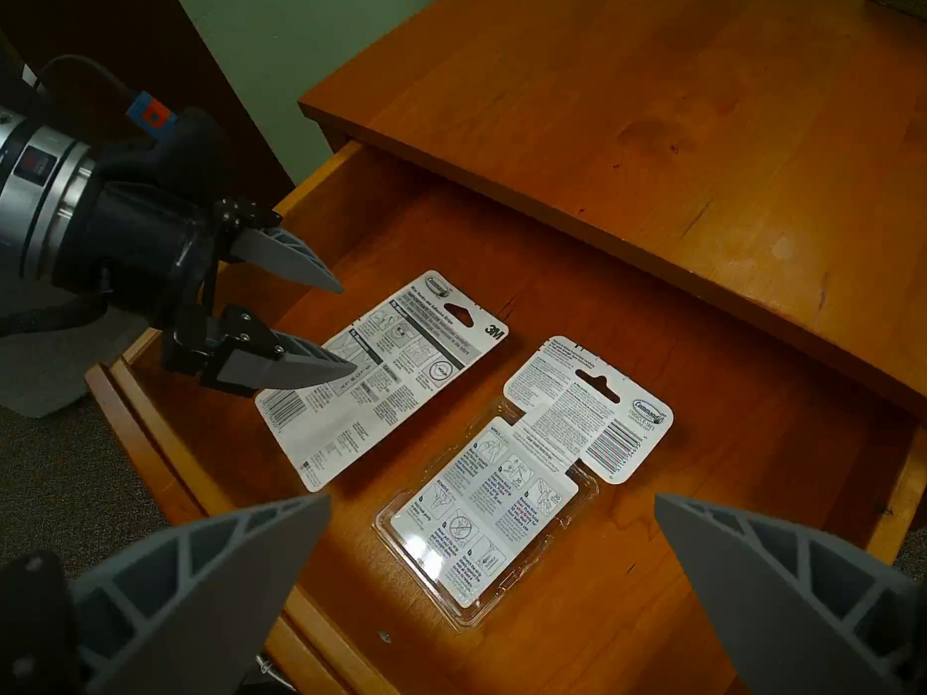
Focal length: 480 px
Need to know how long the white card @ (405, 346) is before moving on. (Unit: cm) 17.0
